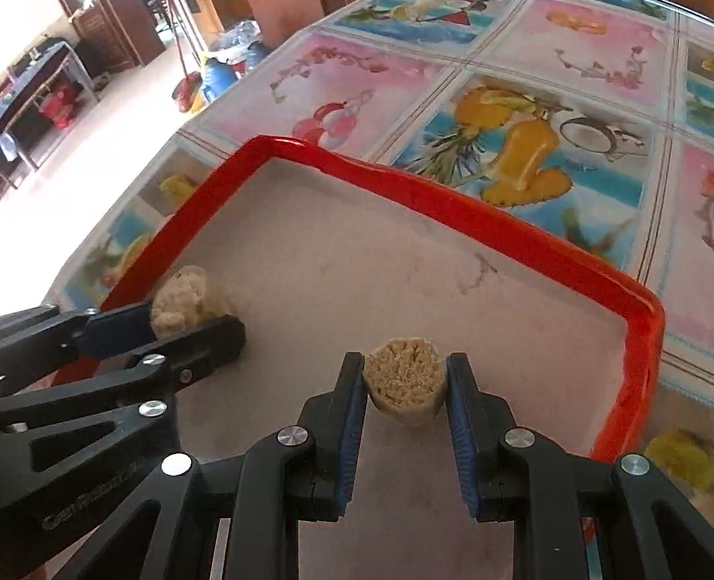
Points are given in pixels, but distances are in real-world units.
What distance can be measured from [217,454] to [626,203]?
0.683 feet

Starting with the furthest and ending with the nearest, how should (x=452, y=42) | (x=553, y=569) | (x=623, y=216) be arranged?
1. (x=452, y=42)
2. (x=623, y=216)
3. (x=553, y=569)

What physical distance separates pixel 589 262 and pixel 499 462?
0.237ft

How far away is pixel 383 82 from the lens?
0.22 metres

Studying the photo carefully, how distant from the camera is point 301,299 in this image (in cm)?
15.9

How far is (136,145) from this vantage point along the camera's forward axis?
5.997ft

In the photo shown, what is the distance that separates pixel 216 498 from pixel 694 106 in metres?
0.31

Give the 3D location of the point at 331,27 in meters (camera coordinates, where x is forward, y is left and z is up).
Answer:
(0.272, 0.027, 0.220)

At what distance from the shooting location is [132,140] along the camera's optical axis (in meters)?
1.88

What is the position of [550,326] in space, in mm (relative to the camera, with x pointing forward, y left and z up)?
(126, -69, -14)

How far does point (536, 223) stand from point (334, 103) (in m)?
0.15

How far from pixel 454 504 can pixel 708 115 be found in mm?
271

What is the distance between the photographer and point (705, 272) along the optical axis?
0.12m

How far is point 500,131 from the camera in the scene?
0.18 meters

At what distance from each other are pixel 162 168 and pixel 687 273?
0.30 m

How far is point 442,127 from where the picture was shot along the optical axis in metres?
0.19

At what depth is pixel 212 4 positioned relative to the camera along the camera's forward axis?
4.565 ft

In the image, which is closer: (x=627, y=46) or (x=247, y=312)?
(x=247, y=312)

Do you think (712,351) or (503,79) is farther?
(503,79)

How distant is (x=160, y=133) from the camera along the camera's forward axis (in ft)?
5.91

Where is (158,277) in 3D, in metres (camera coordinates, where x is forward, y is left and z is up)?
(0.174, 0.099, 0.005)

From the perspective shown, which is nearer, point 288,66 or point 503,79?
point 503,79

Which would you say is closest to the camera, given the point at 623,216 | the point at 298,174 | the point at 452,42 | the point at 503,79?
the point at 623,216
